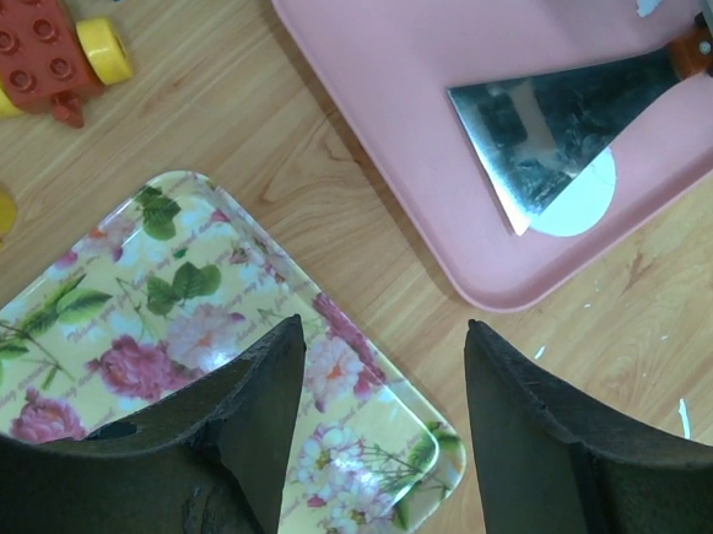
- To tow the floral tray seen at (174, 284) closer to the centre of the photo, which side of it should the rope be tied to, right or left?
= right
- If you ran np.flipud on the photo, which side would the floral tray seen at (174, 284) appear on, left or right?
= left
